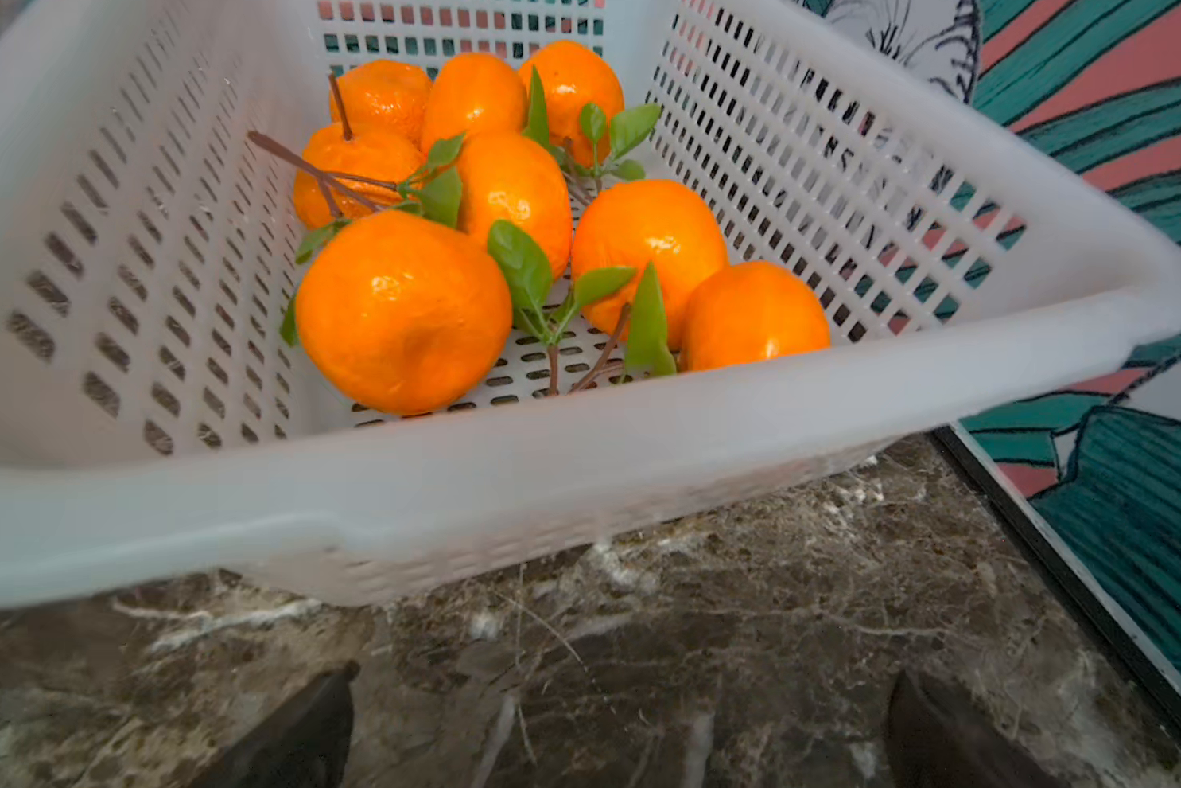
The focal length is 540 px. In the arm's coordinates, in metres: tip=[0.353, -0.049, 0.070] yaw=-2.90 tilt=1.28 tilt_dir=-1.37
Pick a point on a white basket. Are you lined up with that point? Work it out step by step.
White basket: at (81, 232)
Spot straight below the gripper: (591, 785)
Gap right in the image: about -0.112 m
Gap up in the image: about 0.060 m
Image right, in the arm's axes = (cos(yaw), sin(yaw)) = (cos(-2.90), sin(-2.90)) = (-0.971, -0.239)
Image up, in the arm's axes = (-sin(yaw), cos(yaw)) = (0.239, -0.971)
Move = gap right * image right + gap up * image up = -0.112 * (-0.971, -0.239) + 0.060 * (0.239, -0.971) = (0.123, -0.031) m
Target = tip + move = (0.353, -0.049) + (0.123, -0.031) = (0.476, -0.080) m
Length of the move = sqrt(0.123^2 + (-0.031)^2) = 0.127 m
Lined up (within 0.02 m)? 0.127 >= 0.02, so no
